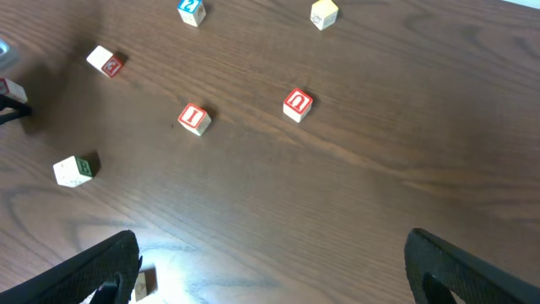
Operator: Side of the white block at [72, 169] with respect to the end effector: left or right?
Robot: Left.
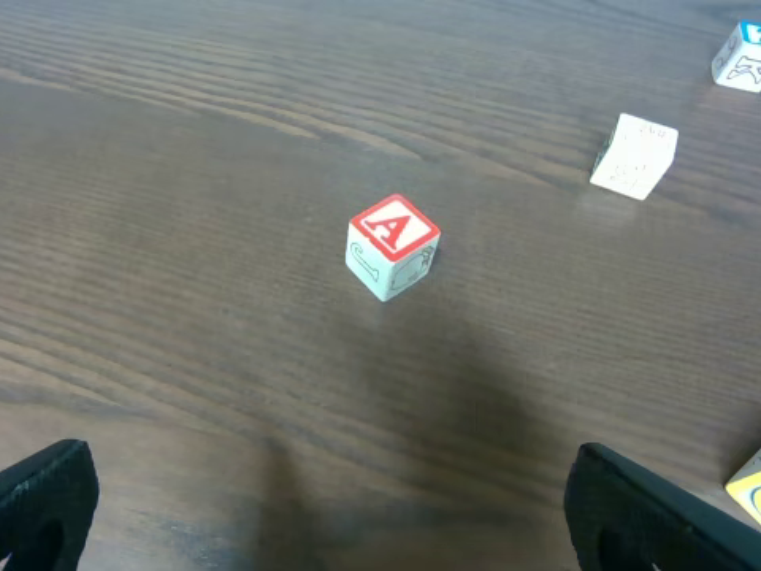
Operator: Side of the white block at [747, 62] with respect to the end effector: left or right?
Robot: Right.
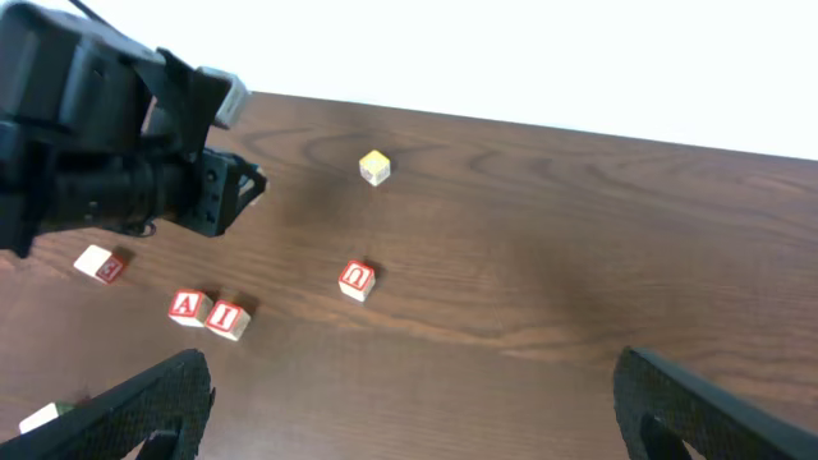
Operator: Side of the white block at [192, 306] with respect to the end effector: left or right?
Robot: Left.
